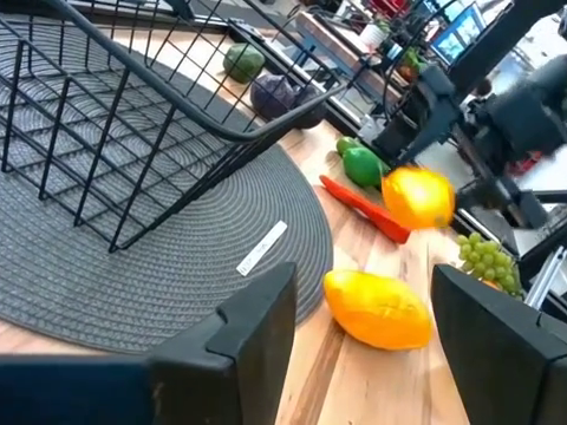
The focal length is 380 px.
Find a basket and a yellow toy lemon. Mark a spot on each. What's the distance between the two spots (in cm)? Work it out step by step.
Basket: pixel (89, 110), depth ~ 30.3 cm
Yellow toy lemon: pixel (377, 308), depth ~ 30.4 cm
Difference in the image plane ~ 27.9 cm
Depth difference = 30.4 - 30.3 = 0.1 cm
Straight-line distance = sqrt(difference in the image plane**2 + depth difference**2) = sqrt(27.9**2 + 0.1**2) = 27.9 cm
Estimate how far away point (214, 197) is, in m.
0.329
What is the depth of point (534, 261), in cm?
74.3
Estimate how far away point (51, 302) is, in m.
0.189
